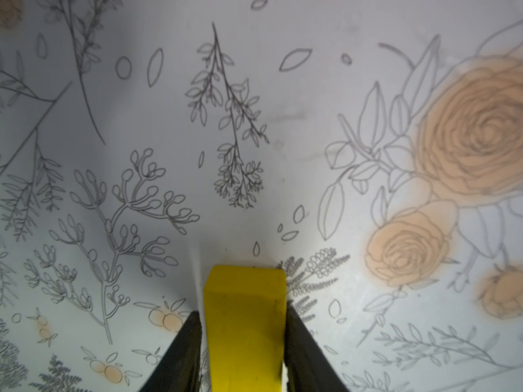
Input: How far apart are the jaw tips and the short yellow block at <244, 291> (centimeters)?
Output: Approximately 2.3 cm.
